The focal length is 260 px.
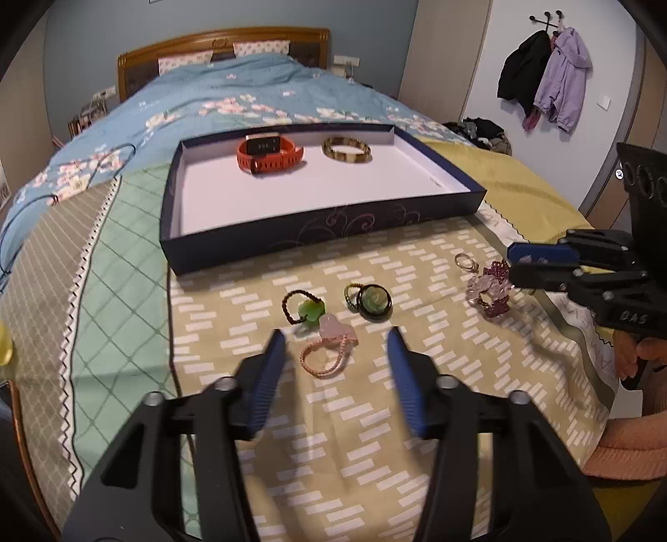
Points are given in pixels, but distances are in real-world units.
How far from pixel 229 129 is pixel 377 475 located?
575mm

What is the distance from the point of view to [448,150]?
37.5 centimetres

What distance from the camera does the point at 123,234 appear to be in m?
0.17

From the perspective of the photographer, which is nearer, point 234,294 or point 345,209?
point 234,294

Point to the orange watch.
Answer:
[270,155]

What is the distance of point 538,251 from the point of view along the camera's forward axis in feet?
0.47

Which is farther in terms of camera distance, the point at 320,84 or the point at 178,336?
the point at 320,84

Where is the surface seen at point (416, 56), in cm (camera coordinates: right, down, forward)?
(77.1, -205.7, 175.4)

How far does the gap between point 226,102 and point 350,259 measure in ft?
2.41

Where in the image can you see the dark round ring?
[370, 301]

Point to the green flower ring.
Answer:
[301,307]

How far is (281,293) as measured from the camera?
15.3 cm

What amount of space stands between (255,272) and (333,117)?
75.8 centimetres

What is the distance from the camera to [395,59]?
188.2 cm

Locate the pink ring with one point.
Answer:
[329, 347]

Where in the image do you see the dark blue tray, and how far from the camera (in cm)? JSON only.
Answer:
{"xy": [292, 238], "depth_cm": 17.1}

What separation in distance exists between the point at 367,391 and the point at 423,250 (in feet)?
0.40

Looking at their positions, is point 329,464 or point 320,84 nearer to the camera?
point 329,464

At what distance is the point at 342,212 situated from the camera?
171 mm

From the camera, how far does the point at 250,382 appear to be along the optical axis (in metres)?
0.08

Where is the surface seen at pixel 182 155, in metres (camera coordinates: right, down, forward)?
(-0.174, -0.128, 0.232)

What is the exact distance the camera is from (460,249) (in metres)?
0.21

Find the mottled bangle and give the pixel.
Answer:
(347, 150)
